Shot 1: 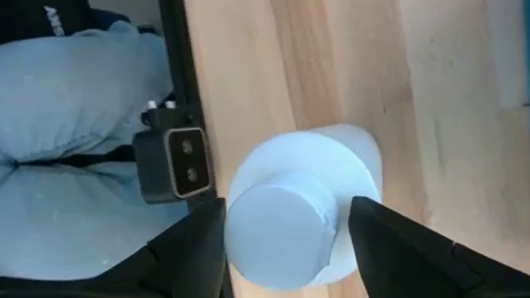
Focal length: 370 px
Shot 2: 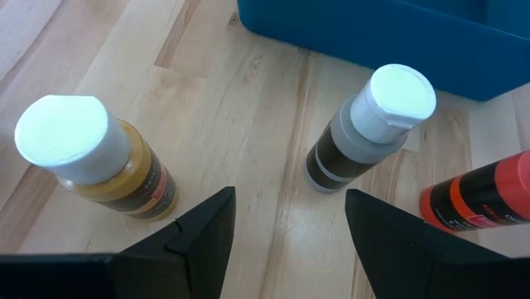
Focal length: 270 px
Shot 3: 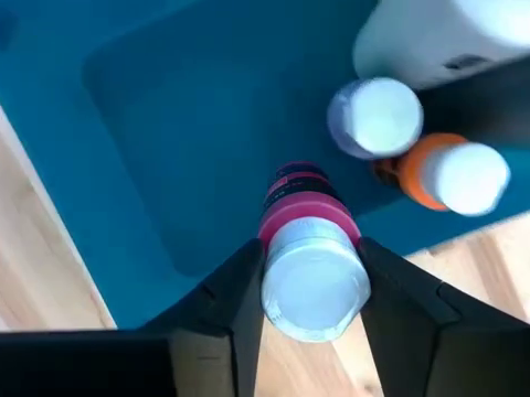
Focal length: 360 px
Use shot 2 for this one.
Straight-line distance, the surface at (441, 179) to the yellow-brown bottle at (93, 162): 222 mm.
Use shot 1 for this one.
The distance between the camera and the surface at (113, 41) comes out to 614 mm.
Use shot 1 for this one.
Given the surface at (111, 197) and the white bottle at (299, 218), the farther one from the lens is the surface at (111, 197).
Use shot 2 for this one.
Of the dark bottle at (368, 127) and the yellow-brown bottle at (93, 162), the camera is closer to the yellow-brown bottle.
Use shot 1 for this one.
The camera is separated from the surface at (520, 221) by 215 mm.
